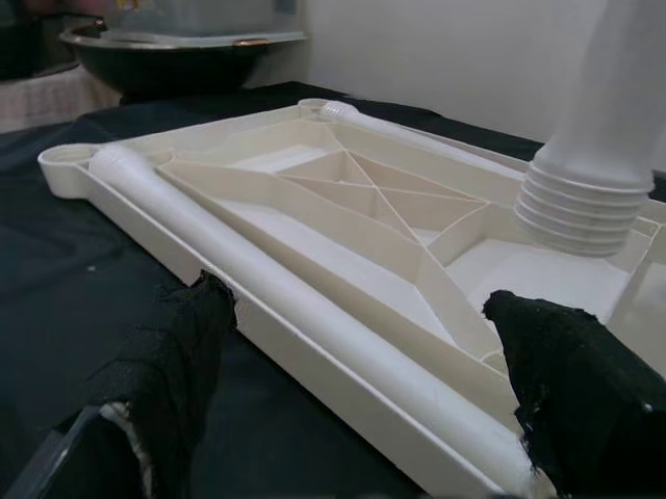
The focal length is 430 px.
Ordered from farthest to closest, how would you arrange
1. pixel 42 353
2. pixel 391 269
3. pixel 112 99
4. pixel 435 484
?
pixel 112 99
pixel 391 269
pixel 42 353
pixel 435 484

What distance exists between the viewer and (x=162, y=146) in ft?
1.42

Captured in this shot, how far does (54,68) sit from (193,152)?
2.120 ft

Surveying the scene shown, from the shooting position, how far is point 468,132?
24.85 inches

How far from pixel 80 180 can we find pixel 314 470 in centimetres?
32.8

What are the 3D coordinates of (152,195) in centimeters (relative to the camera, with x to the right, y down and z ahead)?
(-14.1, -4.1, 32.1)

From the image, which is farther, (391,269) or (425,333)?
(391,269)

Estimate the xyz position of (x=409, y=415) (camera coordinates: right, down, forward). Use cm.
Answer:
(3.1, 7.1, 18.1)

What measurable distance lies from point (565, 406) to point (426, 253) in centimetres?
21.2

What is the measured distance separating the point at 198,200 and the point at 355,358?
200 mm

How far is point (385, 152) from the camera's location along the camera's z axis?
493mm

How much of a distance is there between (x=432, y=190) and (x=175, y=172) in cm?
23.3

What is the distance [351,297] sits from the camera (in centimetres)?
23.8

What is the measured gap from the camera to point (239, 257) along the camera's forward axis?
0.26 metres

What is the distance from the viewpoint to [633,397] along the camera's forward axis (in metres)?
0.06

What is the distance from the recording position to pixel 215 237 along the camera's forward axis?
10.95 inches

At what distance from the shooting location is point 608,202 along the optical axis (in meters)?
0.18

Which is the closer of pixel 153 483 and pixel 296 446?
pixel 153 483

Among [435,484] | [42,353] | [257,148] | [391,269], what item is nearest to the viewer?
[435,484]

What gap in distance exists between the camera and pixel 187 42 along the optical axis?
2.110 feet

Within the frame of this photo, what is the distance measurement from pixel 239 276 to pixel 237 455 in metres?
0.10

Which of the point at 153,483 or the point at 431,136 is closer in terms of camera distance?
the point at 153,483

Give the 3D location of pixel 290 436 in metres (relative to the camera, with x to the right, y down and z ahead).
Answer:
(-0.022, 0.088, 0.198)
